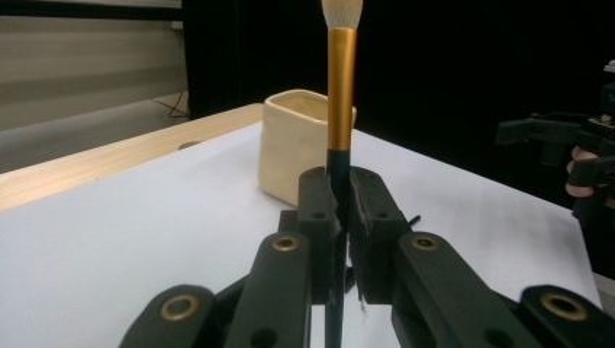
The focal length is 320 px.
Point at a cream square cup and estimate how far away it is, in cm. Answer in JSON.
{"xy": [293, 134], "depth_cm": 31.1}
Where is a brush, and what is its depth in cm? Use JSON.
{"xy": [338, 158], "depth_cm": 8.8}
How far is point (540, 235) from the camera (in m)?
0.399
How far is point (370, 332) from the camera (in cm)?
24.1
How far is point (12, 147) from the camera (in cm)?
139.0
